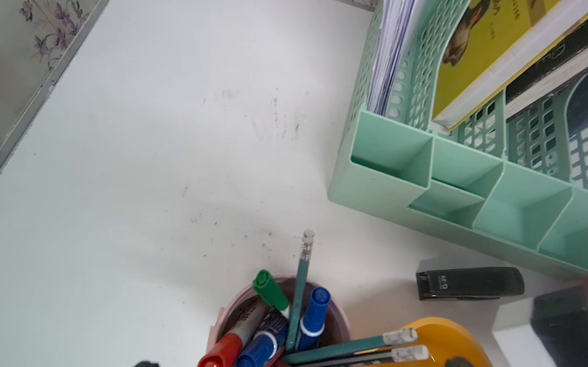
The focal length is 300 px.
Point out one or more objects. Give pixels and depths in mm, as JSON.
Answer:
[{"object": "black stapler", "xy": [471, 282], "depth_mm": 309}]

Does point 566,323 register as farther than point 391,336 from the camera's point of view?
No

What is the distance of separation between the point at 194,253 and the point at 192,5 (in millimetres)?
359

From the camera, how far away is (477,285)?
0.308 m

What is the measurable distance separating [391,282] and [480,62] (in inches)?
10.22

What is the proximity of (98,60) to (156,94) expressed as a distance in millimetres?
89

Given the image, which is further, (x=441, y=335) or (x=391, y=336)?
(x=441, y=335)

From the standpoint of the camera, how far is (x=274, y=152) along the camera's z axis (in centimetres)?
38.5

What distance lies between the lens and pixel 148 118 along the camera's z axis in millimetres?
384

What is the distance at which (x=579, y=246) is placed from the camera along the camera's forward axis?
361 millimetres

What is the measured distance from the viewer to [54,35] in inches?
17.80

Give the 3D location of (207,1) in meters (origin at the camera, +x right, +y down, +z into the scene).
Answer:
(-0.132, -0.259, 0.481)

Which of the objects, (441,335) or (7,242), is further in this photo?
(7,242)

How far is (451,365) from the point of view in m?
0.087

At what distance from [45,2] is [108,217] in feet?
1.032

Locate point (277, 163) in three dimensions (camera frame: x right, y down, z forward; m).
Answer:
(-0.021, -0.022, 0.379)

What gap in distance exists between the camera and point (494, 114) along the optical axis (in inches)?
13.99

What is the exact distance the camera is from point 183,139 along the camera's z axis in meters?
0.377
